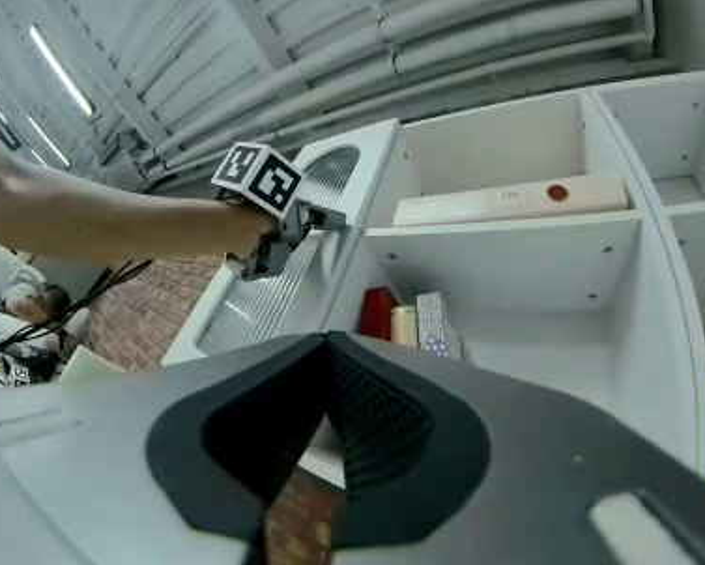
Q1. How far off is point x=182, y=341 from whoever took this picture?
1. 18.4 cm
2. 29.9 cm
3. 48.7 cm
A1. 3. 48.7 cm

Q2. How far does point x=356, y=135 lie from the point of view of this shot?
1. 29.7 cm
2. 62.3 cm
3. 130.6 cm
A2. 2. 62.3 cm

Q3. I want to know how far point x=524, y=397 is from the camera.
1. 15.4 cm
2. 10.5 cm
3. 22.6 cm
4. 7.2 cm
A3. 4. 7.2 cm

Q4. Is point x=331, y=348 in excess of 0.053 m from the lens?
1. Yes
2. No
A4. 1. Yes

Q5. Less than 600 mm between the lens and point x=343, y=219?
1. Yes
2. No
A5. 1. Yes

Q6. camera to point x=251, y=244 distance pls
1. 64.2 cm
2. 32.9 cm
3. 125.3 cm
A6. 2. 32.9 cm

